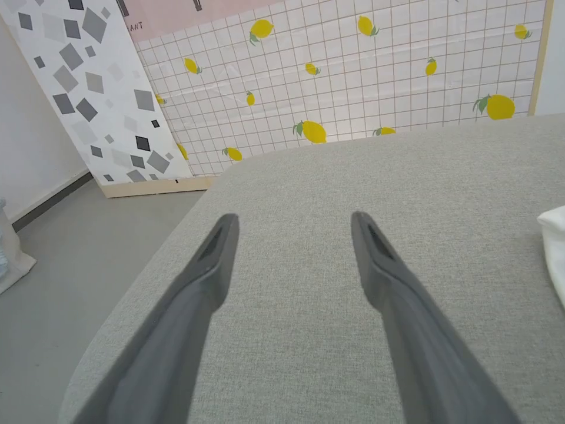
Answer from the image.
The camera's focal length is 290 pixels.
(1) Please report the distance between the lens and the lemon-print grid panel at (349,76). [centimetres]
Solution: Its depth is about 86.5cm.
(2) Is point (23,20) further away from the camera than point (542,202)?
Solution: Yes.
(3) Of point (23,212) and point (76,292), which sits deeper in the scene?
Solution: I'd go with point (23,212).
(4) How far away does point (422,340) sit from the point where this was shot, in centimetres?
Solution: Depth: 6.1cm.
(5) Along the viewing direction, how far away is point (299,92), in centimetres?
Solution: 92.5cm.
